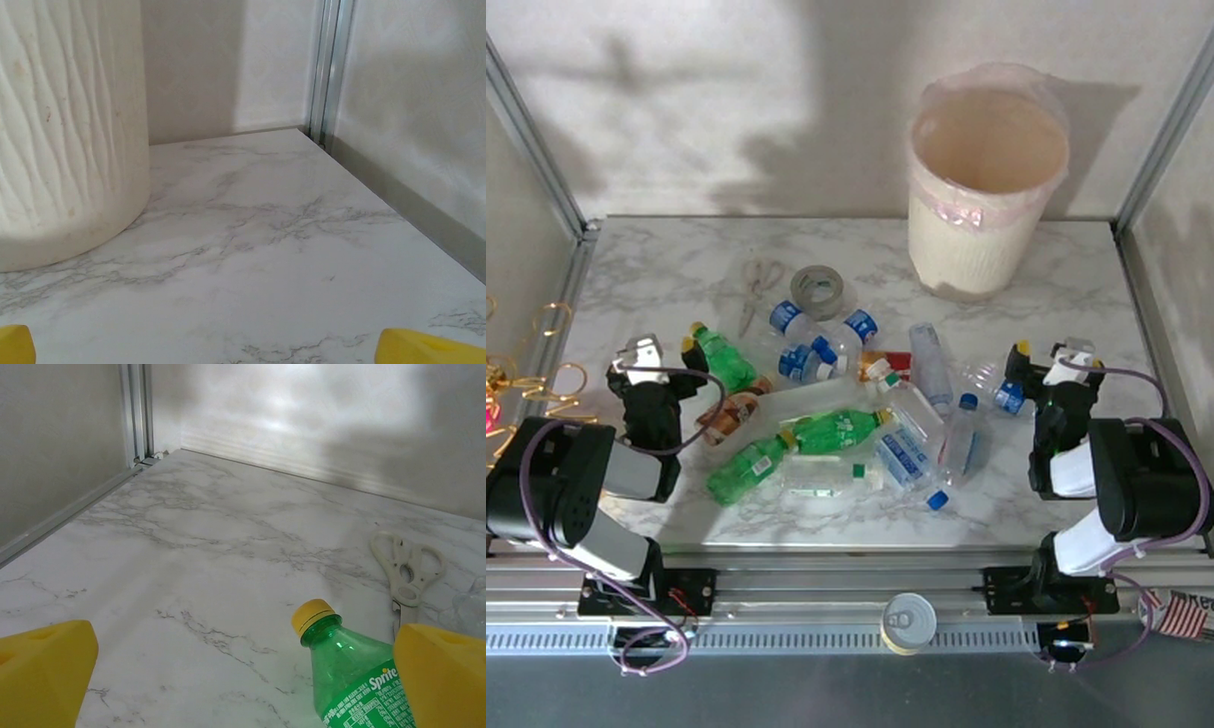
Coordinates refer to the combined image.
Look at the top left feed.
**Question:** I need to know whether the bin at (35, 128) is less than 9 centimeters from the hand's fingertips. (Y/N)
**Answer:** N

